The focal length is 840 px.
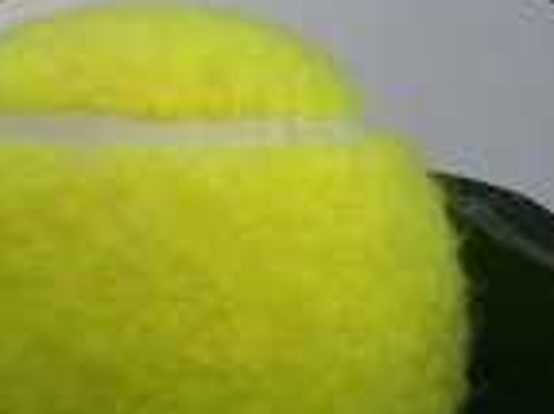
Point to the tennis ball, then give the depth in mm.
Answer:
(141, 330), 71 mm

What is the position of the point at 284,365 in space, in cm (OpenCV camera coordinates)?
(0.1, 1.4, 7.5)

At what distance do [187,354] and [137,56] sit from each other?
0.103 feet

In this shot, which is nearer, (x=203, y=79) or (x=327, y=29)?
(x=203, y=79)

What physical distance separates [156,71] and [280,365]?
0.103 feet

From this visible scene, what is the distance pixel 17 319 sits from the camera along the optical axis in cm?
7.1

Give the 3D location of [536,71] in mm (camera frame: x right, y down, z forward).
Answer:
(134, -71, 511)

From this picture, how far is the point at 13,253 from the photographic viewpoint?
0.072 m

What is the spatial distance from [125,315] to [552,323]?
0.045 m

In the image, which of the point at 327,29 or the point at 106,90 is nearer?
the point at 106,90

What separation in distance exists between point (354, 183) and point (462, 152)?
0.361 meters

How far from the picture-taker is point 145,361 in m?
0.071

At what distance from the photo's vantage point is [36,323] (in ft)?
0.232

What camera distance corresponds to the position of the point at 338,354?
3.06 inches

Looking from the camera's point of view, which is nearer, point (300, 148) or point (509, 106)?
point (300, 148)

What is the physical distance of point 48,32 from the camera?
8.8 centimetres

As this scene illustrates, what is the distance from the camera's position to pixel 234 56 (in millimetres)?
89

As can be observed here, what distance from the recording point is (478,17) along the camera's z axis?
1.782 ft
